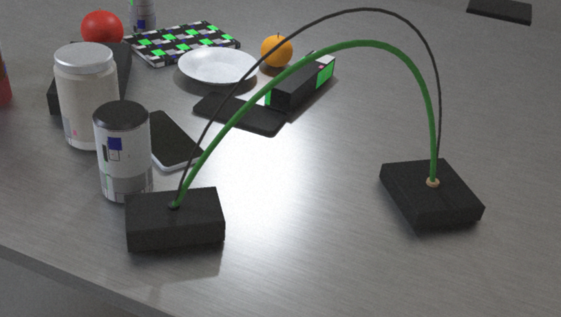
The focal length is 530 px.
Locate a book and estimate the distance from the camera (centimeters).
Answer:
[177,42], 107.2 centimeters

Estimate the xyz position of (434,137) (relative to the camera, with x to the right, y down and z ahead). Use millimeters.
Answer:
(201, -28, 686)

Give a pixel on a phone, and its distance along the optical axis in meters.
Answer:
[250,121], 0.860 meters

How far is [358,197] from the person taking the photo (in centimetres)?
74.0

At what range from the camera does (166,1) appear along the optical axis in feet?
4.21

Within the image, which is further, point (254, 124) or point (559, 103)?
point (559, 103)

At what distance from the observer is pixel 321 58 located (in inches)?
39.76

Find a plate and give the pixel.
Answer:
(217, 65)

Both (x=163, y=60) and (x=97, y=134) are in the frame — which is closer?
(x=97, y=134)

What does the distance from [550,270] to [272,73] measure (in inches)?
23.29

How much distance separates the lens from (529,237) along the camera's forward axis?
0.70 metres

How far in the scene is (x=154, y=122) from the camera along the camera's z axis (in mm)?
830

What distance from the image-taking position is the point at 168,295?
57.3 cm

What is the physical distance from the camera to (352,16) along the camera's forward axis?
1.32m

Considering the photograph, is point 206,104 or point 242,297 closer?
point 242,297

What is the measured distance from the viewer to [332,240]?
2.185 feet

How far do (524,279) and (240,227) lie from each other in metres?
0.35

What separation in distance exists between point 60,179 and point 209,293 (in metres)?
0.28

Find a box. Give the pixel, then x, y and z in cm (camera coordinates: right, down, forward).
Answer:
(300,83), at (3.5, -13.1, 92.0)

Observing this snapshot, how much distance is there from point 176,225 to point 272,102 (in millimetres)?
367

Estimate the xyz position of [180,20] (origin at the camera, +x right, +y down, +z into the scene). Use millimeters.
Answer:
(-226, -312, 1192)
